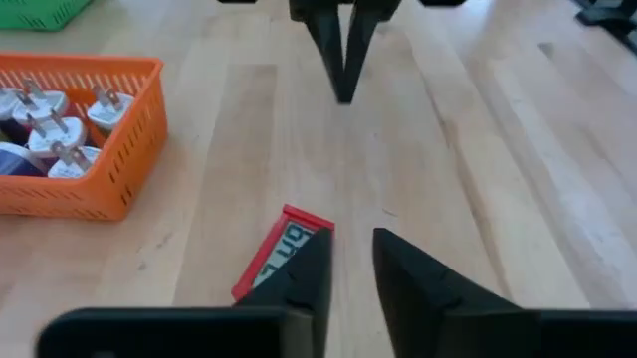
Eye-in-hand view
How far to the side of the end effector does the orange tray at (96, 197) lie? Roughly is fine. Left: 5 inches.
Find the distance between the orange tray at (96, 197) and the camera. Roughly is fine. Around 7 inches.
